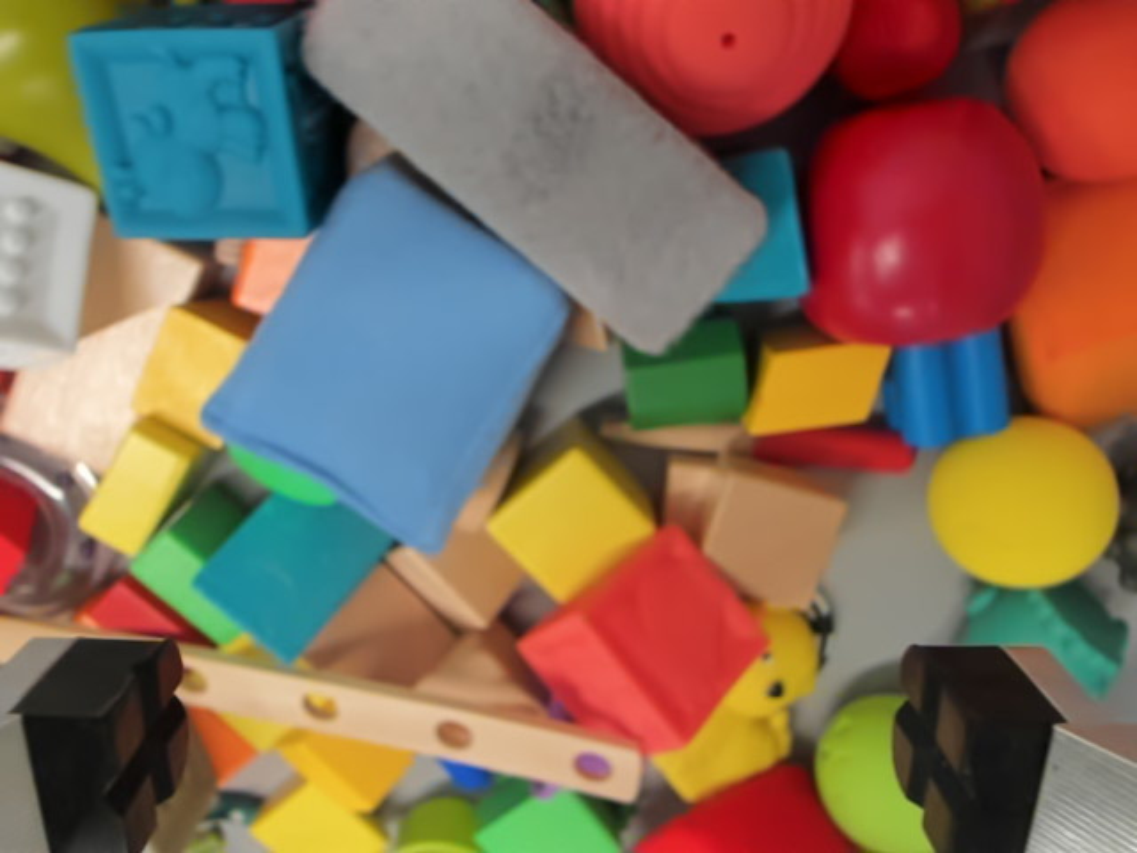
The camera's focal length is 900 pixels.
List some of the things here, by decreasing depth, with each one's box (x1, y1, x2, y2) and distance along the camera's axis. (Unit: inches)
- yellow wooden block: [279, 730, 416, 812], 14.0 in
- lime green ball: [815, 695, 934, 853], 13.6 in
- teal wooden block: [961, 581, 1128, 698], 12.6 in
- blue rubber block: [194, 496, 393, 663], 12.6 in
- green wooden block: [131, 485, 249, 645], 12.6 in
- yellow wooden block: [489, 421, 656, 601], 12.4 in
- green wooden block: [624, 320, 748, 428], 12.2 in
- wooden strip with holes: [0, 617, 643, 801], 12.2 in
- yellow wooden block: [78, 418, 206, 556], 12.1 in
- yellow wooden block: [743, 327, 890, 435], 12.1 in
- yellow wooden block: [133, 300, 256, 448], 12.0 in
- yellow ball: [927, 418, 1119, 588], 11.9 in
- red wooden cube: [519, 526, 767, 753], 11.7 in
- blue rubber block: [716, 149, 810, 304], 11.0 in
- blue rubber block: [204, 163, 568, 553], 10.4 in
- red plastic apple: [805, 98, 1045, 345], 10.3 in
- blue rubber block: [69, 5, 345, 240], 9.5 in
- gray felt eraser block: [304, 0, 766, 354], 9.4 in

